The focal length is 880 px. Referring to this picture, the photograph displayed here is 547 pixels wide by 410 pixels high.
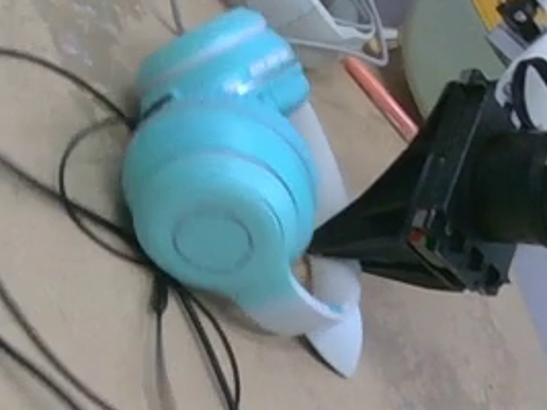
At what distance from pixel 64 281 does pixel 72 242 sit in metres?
0.022

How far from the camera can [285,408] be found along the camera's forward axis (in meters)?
0.422

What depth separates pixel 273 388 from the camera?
423mm

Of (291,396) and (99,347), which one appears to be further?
(291,396)

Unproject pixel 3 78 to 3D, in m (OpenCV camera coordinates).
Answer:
(-0.113, -0.052, 0.371)

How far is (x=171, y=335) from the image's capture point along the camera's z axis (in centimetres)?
37.7

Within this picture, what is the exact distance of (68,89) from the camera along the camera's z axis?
406 mm

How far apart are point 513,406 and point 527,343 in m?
0.126

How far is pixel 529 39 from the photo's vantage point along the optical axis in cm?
48.7

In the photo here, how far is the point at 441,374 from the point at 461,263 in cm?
17.5

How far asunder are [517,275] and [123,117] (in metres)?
0.589

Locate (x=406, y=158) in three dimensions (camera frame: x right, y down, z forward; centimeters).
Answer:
(6.9, -2.3, 47.4)

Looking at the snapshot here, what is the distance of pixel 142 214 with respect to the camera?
1.216 ft

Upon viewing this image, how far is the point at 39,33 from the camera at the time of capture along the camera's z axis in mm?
408

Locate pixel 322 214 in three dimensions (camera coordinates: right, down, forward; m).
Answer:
(0.027, 0.007, 0.508)

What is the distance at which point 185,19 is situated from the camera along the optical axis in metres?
0.541

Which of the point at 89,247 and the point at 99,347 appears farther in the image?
the point at 89,247

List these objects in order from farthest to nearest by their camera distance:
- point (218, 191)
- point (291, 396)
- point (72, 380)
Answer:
point (291, 396) > point (218, 191) > point (72, 380)

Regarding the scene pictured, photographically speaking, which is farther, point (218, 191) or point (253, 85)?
point (253, 85)

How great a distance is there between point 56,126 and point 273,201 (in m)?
0.101

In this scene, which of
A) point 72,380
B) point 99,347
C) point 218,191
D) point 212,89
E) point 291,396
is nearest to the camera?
point 72,380

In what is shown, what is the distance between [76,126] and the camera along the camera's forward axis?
39.7 centimetres

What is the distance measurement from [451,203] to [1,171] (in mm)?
216
